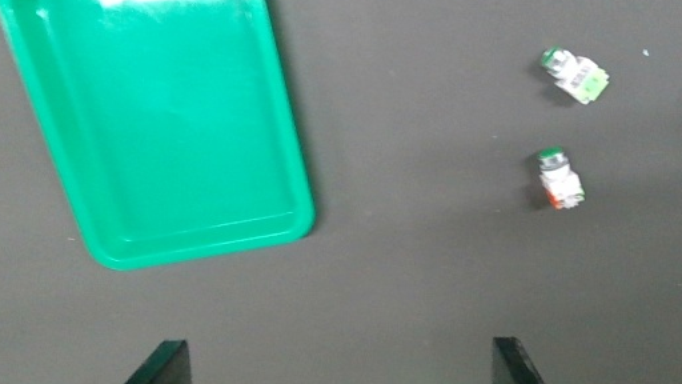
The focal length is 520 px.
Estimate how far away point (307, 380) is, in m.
0.67
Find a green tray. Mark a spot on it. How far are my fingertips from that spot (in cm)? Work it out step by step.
Where the fingertips would meet: pixel (343, 373), depth ≈ 16.4 cm
Green tray: pixel (141, 39), depth ≈ 54.2 cm
Forward = object depth − fingertip depth = 54.2 − 16.4 = 37.8 cm
Right of the fingertips ≈ -23.7 cm
Down from the fingertips ≈ -20.8 cm
Total distance = √(forward² + right² + down²) = √(37.8² + (-23.7)² + (-20.8)²) = 49.2 cm
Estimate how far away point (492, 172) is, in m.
0.58
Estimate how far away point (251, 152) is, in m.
0.58
